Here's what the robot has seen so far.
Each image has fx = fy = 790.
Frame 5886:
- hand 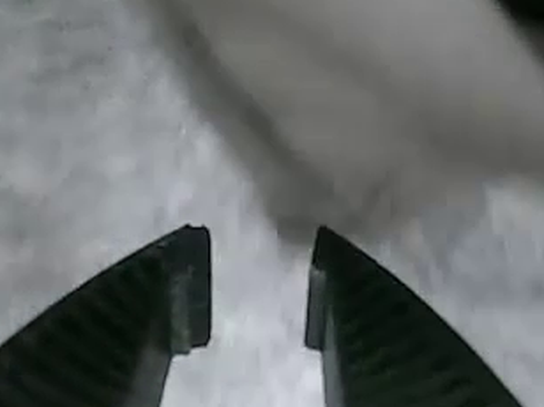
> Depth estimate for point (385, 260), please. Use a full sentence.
Point (385, 260) appears at a camera distance of 16.3 cm.
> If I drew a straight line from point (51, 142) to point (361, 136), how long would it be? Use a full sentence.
The estimated distance from point (361, 136) to point (51, 142) is 5.8 cm.
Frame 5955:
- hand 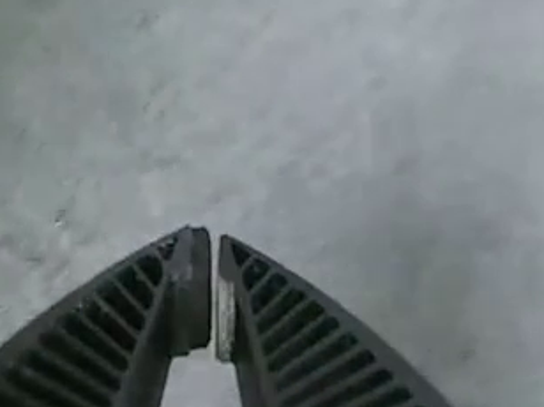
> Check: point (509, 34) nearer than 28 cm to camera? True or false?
false
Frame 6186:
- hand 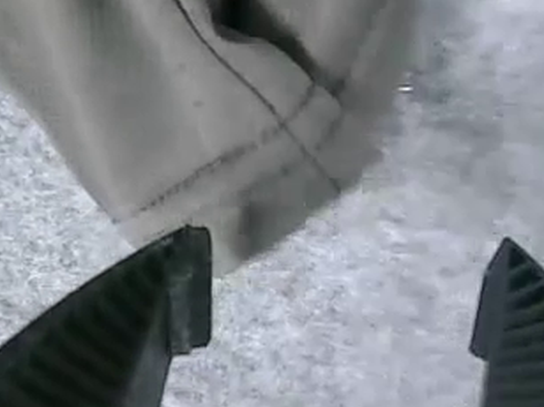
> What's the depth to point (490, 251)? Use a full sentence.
Point (490, 251) sits 21.0 cm from the camera.
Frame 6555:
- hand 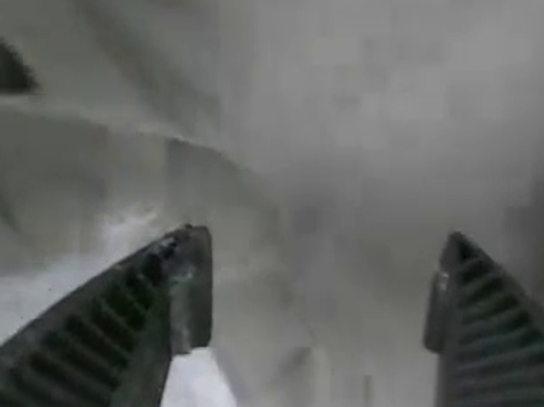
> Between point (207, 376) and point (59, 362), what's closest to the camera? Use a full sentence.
Between point (59, 362) and point (207, 376), the nearer to the camera turns out to be point (59, 362).
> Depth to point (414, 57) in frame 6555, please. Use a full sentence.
In camera coordinates, point (414, 57) in frame 6555 has a depth of 17.1 cm.
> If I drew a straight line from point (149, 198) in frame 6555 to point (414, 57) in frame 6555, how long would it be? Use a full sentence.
The distance from point (149, 198) in frame 6555 to point (414, 57) in frame 6555 is 6.7 cm.
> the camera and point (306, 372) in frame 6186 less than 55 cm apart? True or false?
true
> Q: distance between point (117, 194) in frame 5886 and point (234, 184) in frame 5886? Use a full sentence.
The segment joining point (117, 194) in frame 5886 and point (234, 184) in frame 5886 has a length of 2.3 cm.
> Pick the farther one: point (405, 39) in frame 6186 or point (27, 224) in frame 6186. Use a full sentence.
Between point (405, 39) in frame 6186 and point (27, 224) in frame 6186, the one lying at greater depth is point (27, 224) in frame 6186.
